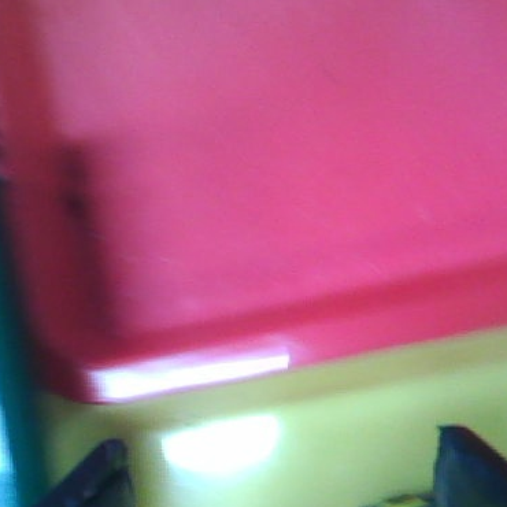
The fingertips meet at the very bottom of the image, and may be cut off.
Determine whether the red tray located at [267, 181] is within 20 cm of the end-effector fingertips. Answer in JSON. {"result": true}
